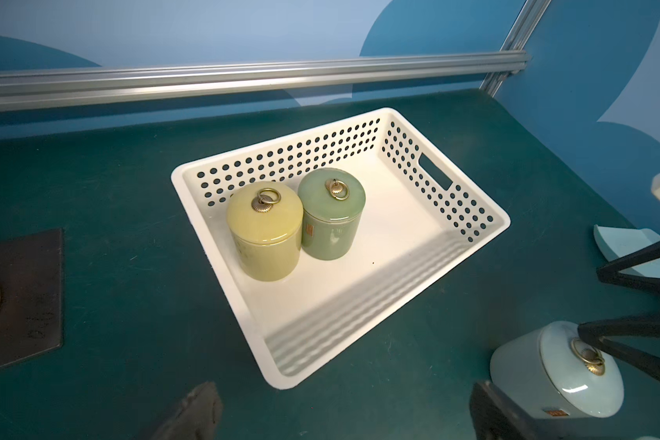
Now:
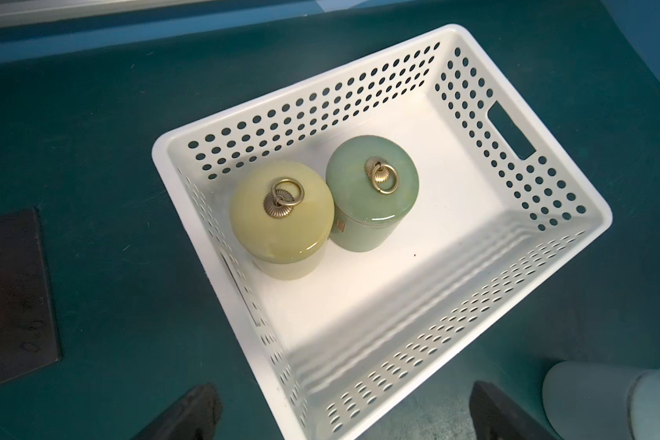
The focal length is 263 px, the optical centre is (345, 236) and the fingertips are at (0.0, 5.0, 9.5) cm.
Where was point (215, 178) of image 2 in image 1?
[213, 205]
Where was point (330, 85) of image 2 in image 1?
[302, 140]
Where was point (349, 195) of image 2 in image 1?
[314, 201]
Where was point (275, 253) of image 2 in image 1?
[259, 236]
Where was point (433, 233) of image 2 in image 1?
[387, 247]
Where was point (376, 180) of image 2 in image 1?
[333, 191]
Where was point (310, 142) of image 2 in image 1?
[288, 183]
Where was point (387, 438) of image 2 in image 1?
[368, 418]
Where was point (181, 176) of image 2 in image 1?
[192, 194]
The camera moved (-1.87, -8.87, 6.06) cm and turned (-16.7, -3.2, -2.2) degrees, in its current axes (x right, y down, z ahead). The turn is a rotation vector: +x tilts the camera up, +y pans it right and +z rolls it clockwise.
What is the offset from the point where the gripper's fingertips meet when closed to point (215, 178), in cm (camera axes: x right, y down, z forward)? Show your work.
Same point in image 1: (213, 205)
Lens distortion: small
With the camera's turn undone = (213, 205) rotated by (16.7, 3.2, 2.2) degrees = (224, 119)
Shift in y = 119 - 178 = -59 px
Pixels from centre = 119 - 236 = -117 px
Depth = (focal length * move down - pixels from centre * move ahead) / shift = (263 * (-8.87) - (-117) * 6.06) / (-59) = (-2332.81 - (-709.02)) / (-59) = -1623.79 / (-59) = 27.5 cm
Right of the camera ≈ -13.7 cm
Down from the camera ≈ -5.7 cm
Offset = (right, down, depth) - fingertips = (-13.7, -5.7, 27.5) - (0.0, 5.0, 9.5) = (-13.7, -10.7, 18.0) cm
Between the fingers? no
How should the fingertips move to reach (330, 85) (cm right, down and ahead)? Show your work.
Same point in image 1: (302, 140)
Lens distortion: small
With the camera's turn undone = (302, 140) rotated by (16.7, 3.2, 2.2) degrees = (317, 39)
Shift in y = 39 - 85 = -46 px
Pixels from centre = 39 - 236 = -197 px
Depth = (focal length * move down - pixels from centre * move ahead) / shift = (263 * (-8.87) - (-197) * 6.06) / (-46) = (-2332.81 - (-1193.82)) / (-46) = -1138.99 / (-46) = 24.8 cm
Right of the camera ≈ -1.4 cm
Down from the camera ≈ -13.4 cm
Offset = (right, down, depth) - fingertips = (-1.4, -13.4, 24.8) - (0.0, 5.0, 9.5) = (-1.4, -18.4, 15.3) cm
Between the fingers? no
